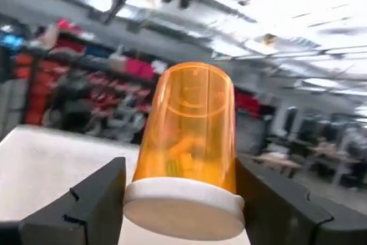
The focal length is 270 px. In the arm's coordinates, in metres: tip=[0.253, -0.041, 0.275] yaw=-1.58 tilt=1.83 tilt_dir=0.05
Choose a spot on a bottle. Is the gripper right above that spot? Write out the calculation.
Bottle: at (186, 151)
Spot straight below the gripper: (178, 167)
Error right in the picture ≈ -0.001 m
Error up in the picture ≈ -0.017 m, ignoring height (the point only appears above the landing spot because of the viewpoint)
Picture right, in the arm's axes = (cos(yaw), sin(yaw)) = (cos(-1.58), sin(-1.58)) = (-0.009, -1.000)
Picture up, in the arm's axes = (-sin(yaw), cos(yaw)) = (1.000, -0.009)
Move = error right × picture right + error up × picture up = -0.001 × (-0.009, -1.000) + (-0.017) × (1.000, -0.009) = (-0.017, 0.001) m
New position = tip + move = (0.253, -0.041) + (-0.017, 0.001) = (0.236, -0.040) m
Length of the move = √((-0.017)² + 0.001²) = 0.017 m
Lined up (within 0.02 m)? 0.017 < 0.02, so yes
